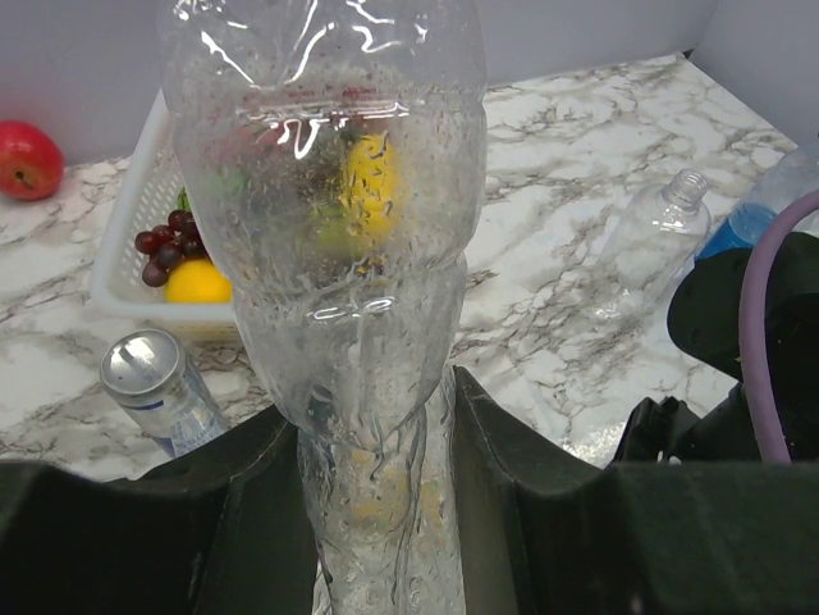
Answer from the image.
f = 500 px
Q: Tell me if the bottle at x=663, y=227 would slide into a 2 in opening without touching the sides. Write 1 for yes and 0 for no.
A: 0
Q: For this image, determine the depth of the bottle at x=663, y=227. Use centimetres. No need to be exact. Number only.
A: 41
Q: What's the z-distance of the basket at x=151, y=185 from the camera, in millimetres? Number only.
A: 470
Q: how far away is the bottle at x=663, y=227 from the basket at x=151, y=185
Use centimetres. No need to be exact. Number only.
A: 46
